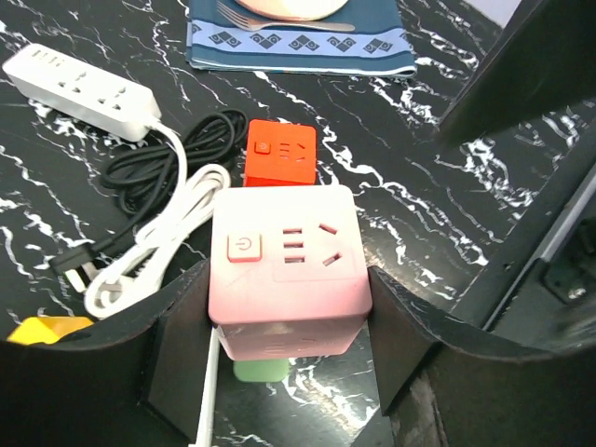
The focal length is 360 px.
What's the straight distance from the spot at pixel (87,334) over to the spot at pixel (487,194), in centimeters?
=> From the spot at pixel (87,334) to the spot at pixel (487,194) it is 46 centimeters.
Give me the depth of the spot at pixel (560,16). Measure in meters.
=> Seen from the camera, the spot at pixel (560,16) lies at a depth of 0.12 meters.
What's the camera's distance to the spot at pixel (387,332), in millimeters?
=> From the lens, the spot at pixel (387,332) is about 115 millimeters away.
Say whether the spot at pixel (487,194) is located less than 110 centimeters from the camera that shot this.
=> yes
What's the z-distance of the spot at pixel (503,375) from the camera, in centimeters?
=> In this image, the depth of the spot at pixel (503,375) is roughly 5 centimeters.
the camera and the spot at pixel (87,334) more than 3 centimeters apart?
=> yes
